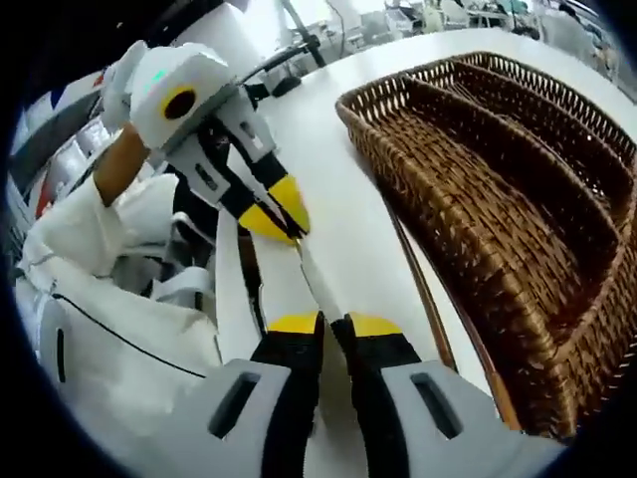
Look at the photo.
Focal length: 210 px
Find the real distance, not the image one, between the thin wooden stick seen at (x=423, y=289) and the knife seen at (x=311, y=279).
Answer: Approximately 7.8 centimeters.
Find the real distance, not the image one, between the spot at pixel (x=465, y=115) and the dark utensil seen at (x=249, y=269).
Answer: Approximately 22.6 centimeters.
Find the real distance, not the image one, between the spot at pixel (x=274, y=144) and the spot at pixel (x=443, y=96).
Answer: Approximately 14.5 centimeters.
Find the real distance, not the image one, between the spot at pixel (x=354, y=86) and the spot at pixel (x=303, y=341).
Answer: Approximately 38.7 centimeters.
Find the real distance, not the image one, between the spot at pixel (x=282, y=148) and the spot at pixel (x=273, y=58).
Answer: Approximately 52.8 centimeters.
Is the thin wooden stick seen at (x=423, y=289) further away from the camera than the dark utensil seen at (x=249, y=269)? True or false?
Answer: False.
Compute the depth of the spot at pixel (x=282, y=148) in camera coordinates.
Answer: I'd say 28.2 centimeters.
